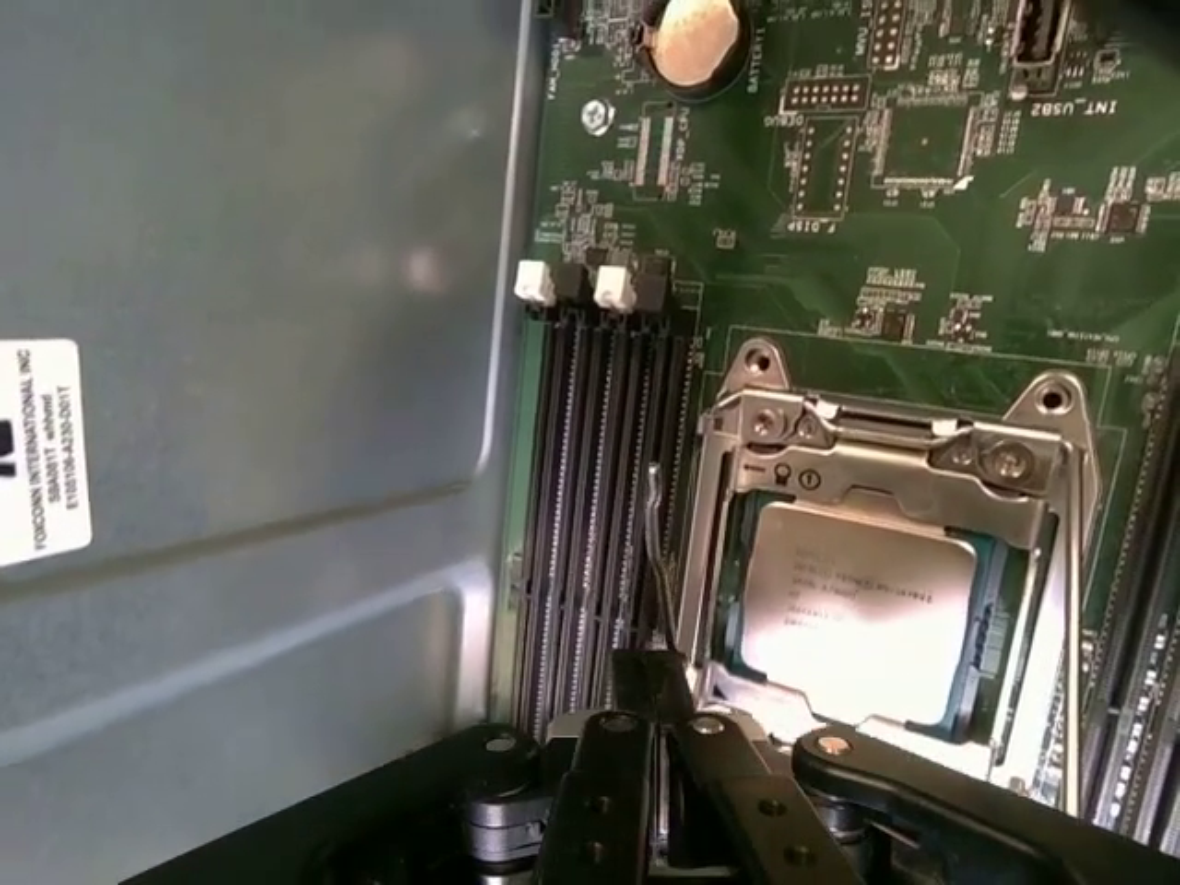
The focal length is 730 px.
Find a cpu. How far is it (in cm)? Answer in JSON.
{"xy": [860, 620], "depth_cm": 14.6}
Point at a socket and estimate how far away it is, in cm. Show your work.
Position in the image: (882, 554)
Edge pixels: (687, 536), (1079, 583)
Size in pixels = √((1079 - 687)² + (583 - 536)²) = 395 px
Actual size ≈ 7.6 cm
Depth = focal length · actual size / size in pixels = 730 · 7.6 / 395 = 14.0 cm
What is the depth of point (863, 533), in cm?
14.4
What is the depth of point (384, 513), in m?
0.159
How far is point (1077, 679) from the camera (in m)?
0.135
